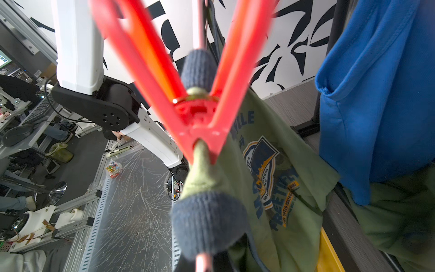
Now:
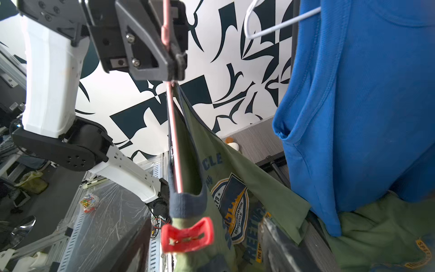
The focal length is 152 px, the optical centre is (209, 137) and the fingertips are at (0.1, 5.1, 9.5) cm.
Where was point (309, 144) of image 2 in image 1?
[353, 104]
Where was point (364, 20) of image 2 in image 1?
out of view
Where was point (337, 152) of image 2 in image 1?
[386, 113]
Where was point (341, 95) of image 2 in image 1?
[414, 37]
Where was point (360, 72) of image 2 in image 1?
out of view
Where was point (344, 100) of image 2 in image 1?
[416, 43]
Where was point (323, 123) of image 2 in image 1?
[382, 74]
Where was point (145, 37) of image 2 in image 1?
out of view
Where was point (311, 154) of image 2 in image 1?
[353, 115]
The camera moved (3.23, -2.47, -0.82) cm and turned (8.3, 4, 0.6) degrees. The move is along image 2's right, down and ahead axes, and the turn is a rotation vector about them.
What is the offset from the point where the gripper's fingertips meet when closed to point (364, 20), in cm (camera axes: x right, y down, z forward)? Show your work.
In image 1: out of view, so can't triangulate
Depth ≈ 13.6 cm
Right of the camera ≈ 13.9 cm
Down from the camera ≈ -9.7 cm
From the fingertips = (right, down, depth) - fingertips = (13.9, -9.7, 13.6) - (0.1, 5.1, 9.5) = (13.8, -14.8, 4.1) cm
Between the fingers? no
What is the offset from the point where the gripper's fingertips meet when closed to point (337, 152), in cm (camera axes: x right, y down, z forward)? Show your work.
In image 1: (386, 113)
Lens distortion: small
Without the rotation = (386, 113) rotated by (-8.3, -4, -0.6) degrees = (361, 135)
Disparity in x = 361 - 337 = 24 px
Pixels from centre = 361 - 209 = 152 px
Depth = (focal length · move right - pixels from centre · move ahead) / disparity = (152 · 3.23 - 152 · (-0.82)) / 24 = (490.96 - (-124.64)) / 24 = 615.6 / 24 = 25.7 cm
Right of the camera = (x - centre x) · depth / focal length = (337 - 209) · 25.7 / 152 = 21.6 cm
Down from the camera = (y - centre y) · depth / focal length = (152 - 137) · 25.7 / 152 = 2.5 cm
From the fingertips = (right, down, depth) - fingertips = (21.6, 2.5, 25.7) - (0.1, 5.1, 9.5) = (21.5, -2.6, 16.2) cm
Between the fingers? no
